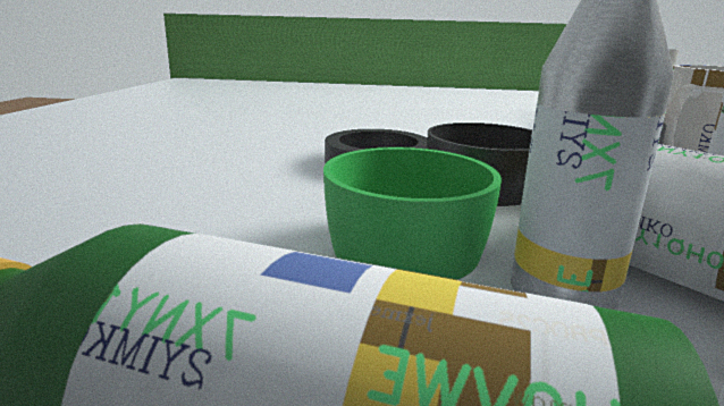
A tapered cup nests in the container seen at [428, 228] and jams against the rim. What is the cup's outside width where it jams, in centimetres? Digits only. 9.2
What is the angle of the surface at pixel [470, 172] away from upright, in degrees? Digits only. 2
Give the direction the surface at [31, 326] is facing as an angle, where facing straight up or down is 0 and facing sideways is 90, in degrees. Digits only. 47
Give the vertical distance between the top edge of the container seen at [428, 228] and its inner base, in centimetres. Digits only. 4.6
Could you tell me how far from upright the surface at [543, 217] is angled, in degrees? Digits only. 0
